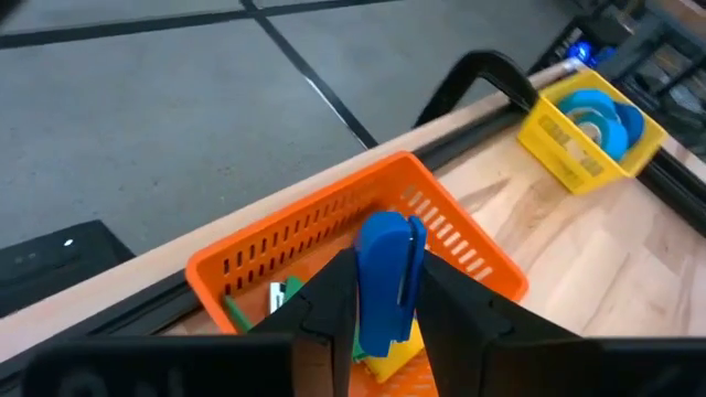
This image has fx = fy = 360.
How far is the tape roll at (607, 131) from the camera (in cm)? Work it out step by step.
Physical size ≈ 5.6 cm
Edges: (585, 112), (626, 150)
Apparent size = √((626 − 585)² + (150 − 112)²) = 56 px
Depth = focal length × physical size ÷ apparent size = 360 × 5.6 ÷ 56 = 36.0 cm
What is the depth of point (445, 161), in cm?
32.2
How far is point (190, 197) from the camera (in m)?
1.150
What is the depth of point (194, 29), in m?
1.589
